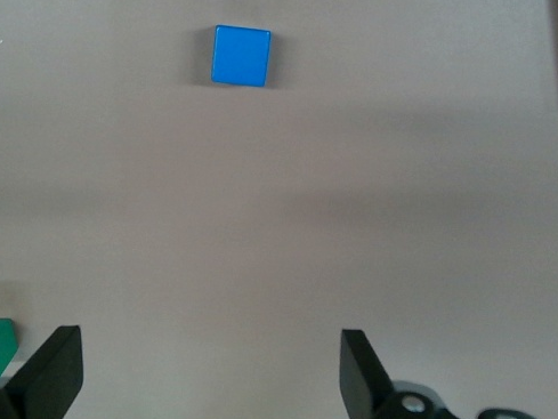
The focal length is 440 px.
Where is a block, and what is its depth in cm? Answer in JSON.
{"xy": [240, 57], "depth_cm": 39.6}
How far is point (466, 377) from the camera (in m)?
0.59
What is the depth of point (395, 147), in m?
0.48
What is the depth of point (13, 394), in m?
0.11
